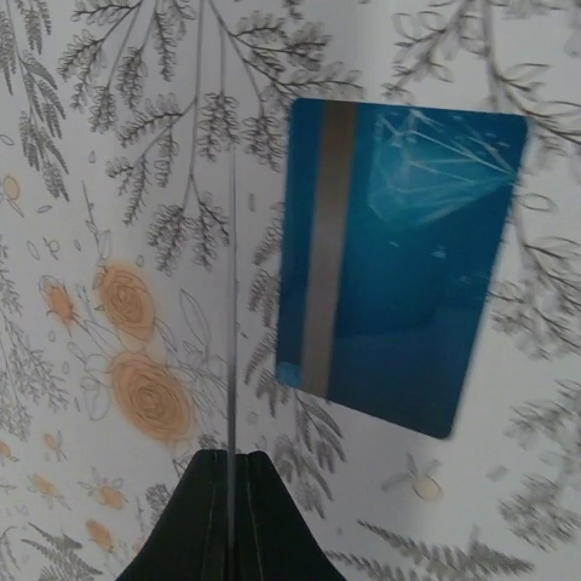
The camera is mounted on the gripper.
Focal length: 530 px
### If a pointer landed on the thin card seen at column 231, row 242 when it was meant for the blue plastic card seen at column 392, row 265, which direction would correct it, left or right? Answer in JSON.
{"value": "right"}

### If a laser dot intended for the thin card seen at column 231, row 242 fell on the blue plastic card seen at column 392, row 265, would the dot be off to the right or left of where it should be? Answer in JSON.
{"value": "right"}

